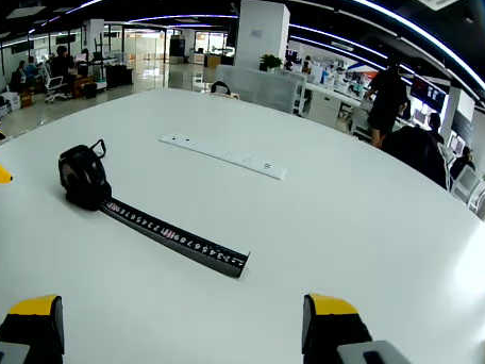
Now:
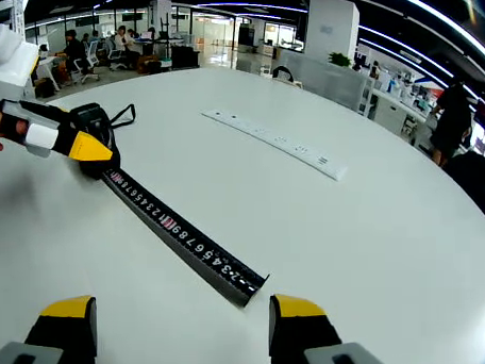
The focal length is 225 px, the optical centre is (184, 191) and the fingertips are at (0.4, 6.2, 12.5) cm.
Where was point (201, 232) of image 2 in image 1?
[195, 235]
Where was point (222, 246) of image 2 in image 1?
[213, 241]
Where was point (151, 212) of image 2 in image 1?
[153, 228]
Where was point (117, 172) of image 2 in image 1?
[112, 202]
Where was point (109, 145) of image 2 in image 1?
[102, 182]
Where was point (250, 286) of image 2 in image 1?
[239, 262]
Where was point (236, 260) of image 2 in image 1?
[225, 248]
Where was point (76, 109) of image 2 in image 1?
[68, 153]
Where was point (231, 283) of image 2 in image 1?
[226, 263]
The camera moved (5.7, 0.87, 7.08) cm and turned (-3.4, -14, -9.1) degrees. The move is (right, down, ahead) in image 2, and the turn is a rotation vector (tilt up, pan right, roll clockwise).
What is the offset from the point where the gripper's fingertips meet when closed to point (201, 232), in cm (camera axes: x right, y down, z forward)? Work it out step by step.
In image 1: (195, 235)
Lens distortion: small
Corrected for the turn = (195, 235) rotated by (3.4, 14, 9.1) degrees = (245, 228)
Parallax in x = 245 − 201 = 44 px
Pixels from centre = 245 − 184 = 61 px
Depth = (focal length × move right − pixels from centre × move ahead) / parallax = (225 × 5.7 − 61 × 7.08) / 44 = (1282.5 − 431.88) / 44 = 850.62 / 44 = 19.3 cm
Right of the camera = (x − centre x) × depth / focal length = (201 − 184) × 19.3 / 225 = 1.5 cm
Down from the camera = (y − centre y) × depth / focal length = (232 − 191) × 19.3 / 225 = 3.5 cm
From the fingertips = (right, down, depth) − fingertips = (1.5, 3.5, 19.3) − (0.4, 6.2, 12.5) = (1.1, -2.7, 6.8) cm
Would closing now pinch that exact spot? no
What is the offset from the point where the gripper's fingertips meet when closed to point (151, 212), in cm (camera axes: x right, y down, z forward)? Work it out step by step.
In image 1: (153, 228)
Lens distortion: small
Corrected for the turn = (153, 228) rotated by (3.4, 14, 9.1) degrees = (204, 213)
Parallax in x = 204 − 151 = 53 px
Pixels from centre = 204 − 184 = 20 px
Depth = (focal length × move right − pixels from centre × move ahead) / parallax = (225 × 5.7 − 20 × 7.08) / 53 = (1282.5 − 141.6) / 53 = 1140.9 / 53 = 21.5 cm
Right of the camera = (x − centre x) × depth / focal length = (151 − 184) × 21.5 / 225 = -3.2 cm
Down from the camera = (y − centre y) × depth / focal length = (212 − 191) × 21.5 / 225 = 2.0 cm
From the fingertips = (right, down, depth) − fingertips = (-3.2, 2.0, 21.5) − (0.4, 6.2, 12.5) = (-3.6, -4.2, 9.0) cm
Would closing now pinch that exact spot? no
